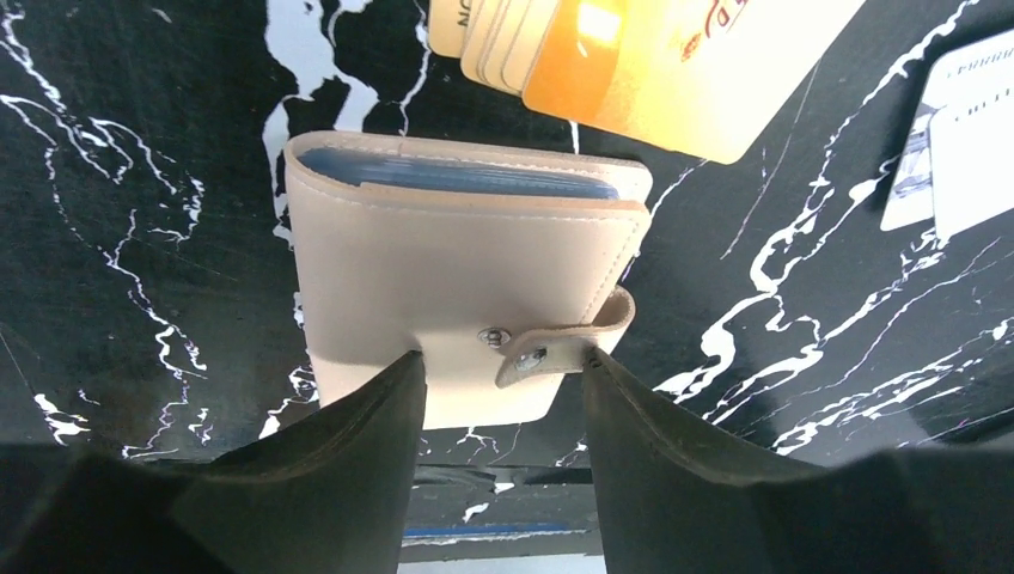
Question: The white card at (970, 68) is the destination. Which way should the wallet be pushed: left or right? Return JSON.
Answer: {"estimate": "right"}

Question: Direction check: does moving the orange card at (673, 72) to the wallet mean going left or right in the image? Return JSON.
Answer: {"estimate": "left"}

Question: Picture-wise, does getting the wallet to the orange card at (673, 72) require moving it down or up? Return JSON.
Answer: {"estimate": "up"}

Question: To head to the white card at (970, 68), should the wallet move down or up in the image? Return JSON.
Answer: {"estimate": "up"}

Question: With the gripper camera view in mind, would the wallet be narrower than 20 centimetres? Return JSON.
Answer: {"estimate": true}

